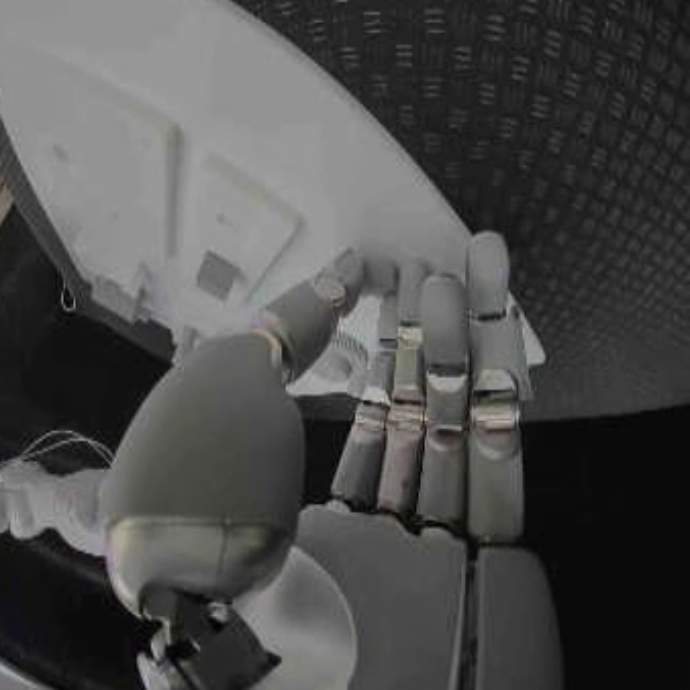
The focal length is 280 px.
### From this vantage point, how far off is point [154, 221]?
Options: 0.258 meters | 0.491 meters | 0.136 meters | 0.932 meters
0.136 meters

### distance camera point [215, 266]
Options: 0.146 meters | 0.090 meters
0.146 meters

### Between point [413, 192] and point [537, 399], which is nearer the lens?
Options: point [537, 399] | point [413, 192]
point [413, 192]

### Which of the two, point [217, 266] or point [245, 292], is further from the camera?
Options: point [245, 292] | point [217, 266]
point [245, 292]

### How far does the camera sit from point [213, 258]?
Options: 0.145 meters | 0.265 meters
0.145 meters

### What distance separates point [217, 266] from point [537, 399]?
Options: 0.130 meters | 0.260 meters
0.260 meters

